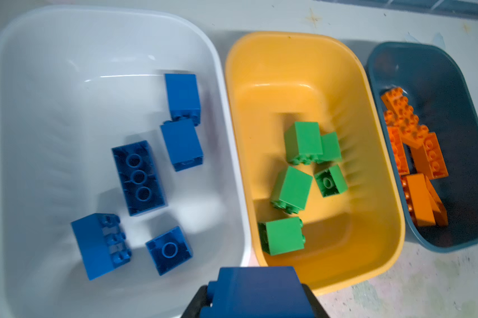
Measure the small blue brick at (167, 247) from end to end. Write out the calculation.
Actual span ~ 3.1 cm
Endpoints: (161, 235), (177, 265)
Span in pixels = sqrt((177 - 161)**2 + (265 - 235)**2) = 34 px
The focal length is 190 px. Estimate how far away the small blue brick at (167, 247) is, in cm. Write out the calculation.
Depth = focal length * actual span / span in pixels = 190 * 3.1 / 34 = 17.3 cm
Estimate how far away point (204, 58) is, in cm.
18.5
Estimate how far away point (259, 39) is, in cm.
18.9
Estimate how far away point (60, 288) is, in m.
0.15
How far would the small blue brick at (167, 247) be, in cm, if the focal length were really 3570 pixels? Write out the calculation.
Depth = focal length * actual span / span in pixels = 3570 * 3.1 / 34 = 325.5 cm
